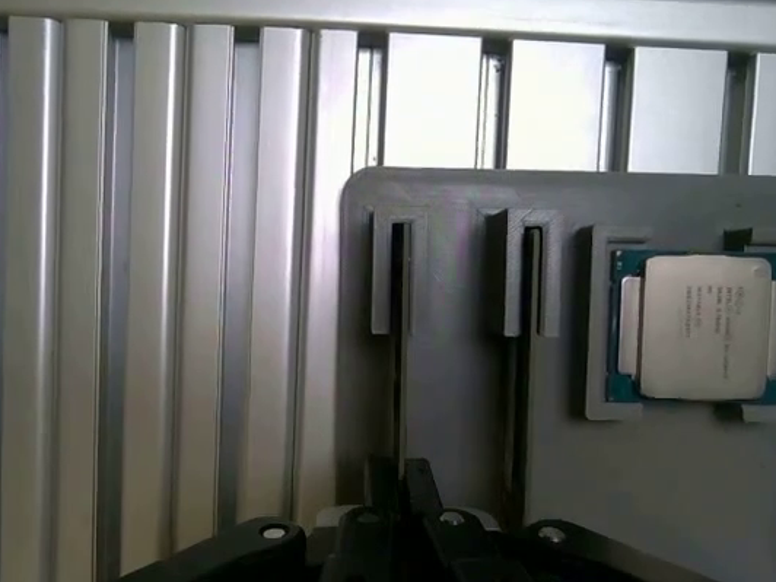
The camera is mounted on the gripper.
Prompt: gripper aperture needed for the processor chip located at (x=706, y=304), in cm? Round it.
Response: That'd be about 4 centimeters.

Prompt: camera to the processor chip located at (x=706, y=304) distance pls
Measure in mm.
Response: Estimated at 165 millimeters.

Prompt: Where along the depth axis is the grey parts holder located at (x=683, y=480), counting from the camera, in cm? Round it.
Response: Maybe 18 centimeters.

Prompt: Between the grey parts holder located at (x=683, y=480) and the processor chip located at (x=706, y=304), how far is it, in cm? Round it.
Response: Best guess: 6 centimeters.

